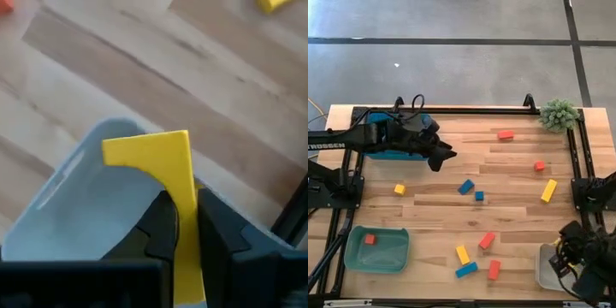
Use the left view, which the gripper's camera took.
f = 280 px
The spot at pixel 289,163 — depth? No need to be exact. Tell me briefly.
Roughly 28 cm from the viewpoint.

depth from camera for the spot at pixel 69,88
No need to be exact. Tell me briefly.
About 27 cm from the camera.

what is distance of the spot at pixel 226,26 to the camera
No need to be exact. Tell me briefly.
About 27 cm.

